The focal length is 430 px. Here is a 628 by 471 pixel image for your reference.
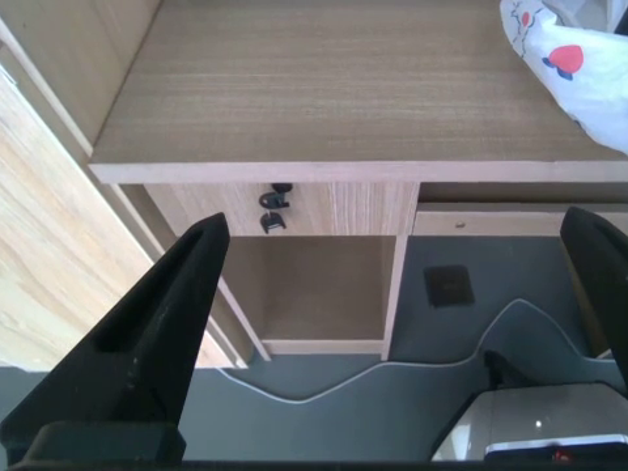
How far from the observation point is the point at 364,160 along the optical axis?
0.404 meters

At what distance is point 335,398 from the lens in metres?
0.979

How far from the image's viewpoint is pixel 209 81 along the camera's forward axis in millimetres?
485

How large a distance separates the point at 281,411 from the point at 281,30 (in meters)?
0.790

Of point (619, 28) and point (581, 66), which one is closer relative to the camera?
point (581, 66)

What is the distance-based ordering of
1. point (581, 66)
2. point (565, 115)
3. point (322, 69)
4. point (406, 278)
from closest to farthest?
1. point (581, 66)
2. point (565, 115)
3. point (322, 69)
4. point (406, 278)

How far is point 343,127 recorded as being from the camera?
0.432m

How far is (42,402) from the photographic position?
0.251 feet

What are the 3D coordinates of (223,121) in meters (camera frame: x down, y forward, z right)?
(-0.115, 0.447, -0.090)

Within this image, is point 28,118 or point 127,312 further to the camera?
point 28,118

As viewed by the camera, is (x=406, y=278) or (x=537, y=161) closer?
(x=537, y=161)

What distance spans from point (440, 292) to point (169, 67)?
32.78 inches

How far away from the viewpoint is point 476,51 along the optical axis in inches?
19.30

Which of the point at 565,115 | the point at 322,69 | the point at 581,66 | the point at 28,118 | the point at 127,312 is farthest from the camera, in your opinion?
the point at 322,69

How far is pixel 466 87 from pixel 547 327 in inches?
31.28

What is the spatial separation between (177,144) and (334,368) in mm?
735

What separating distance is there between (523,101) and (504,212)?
0.127 metres

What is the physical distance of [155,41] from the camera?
1.751ft

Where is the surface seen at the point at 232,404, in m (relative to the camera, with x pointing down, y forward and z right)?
(0.393, 0.999, -0.184)

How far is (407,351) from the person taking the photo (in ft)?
3.332

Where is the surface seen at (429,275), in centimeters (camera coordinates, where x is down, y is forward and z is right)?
(10.9, 111.3, 31.1)

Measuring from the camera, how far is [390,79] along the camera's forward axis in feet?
1.541
